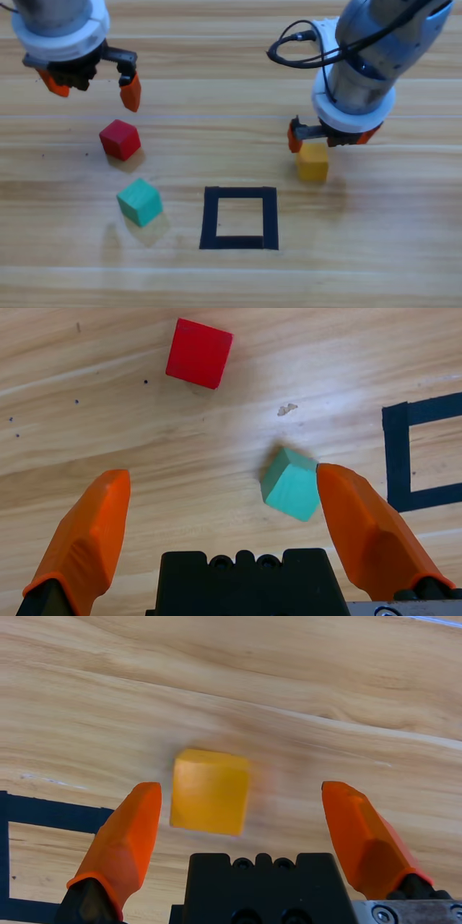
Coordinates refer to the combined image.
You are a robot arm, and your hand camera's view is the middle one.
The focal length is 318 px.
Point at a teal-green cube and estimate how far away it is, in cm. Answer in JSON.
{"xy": [291, 484], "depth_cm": 24.9}
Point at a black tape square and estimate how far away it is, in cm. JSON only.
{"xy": [397, 453], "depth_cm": 27.4}
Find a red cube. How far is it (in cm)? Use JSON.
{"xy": [198, 354], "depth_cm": 22.1}
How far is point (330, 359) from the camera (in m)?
0.252
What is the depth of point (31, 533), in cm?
33.9
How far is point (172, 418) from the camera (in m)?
0.281
